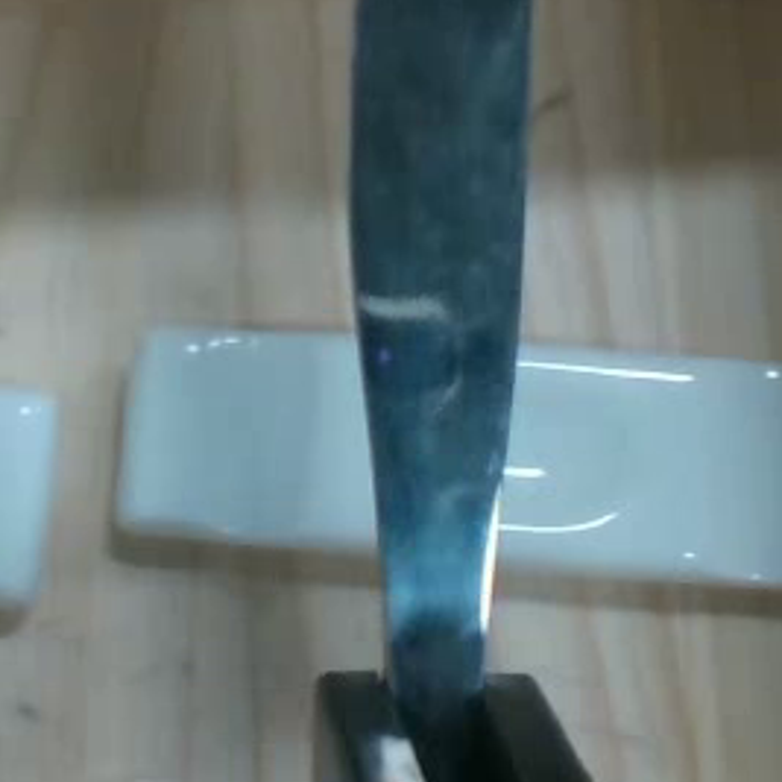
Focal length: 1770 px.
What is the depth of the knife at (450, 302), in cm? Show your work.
Real size ≈ 1.6 cm
Edges: (355, 299), (516, 305)
Apparent size = √((516 - 355)² + (305 - 299)²) = 161 px
Distance = focal length · real size / apparent size = 1770 · 1.6 / 161 = 17.6 cm
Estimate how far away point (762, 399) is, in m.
0.265
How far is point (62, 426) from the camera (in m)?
0.276
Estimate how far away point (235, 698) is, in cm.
26.6
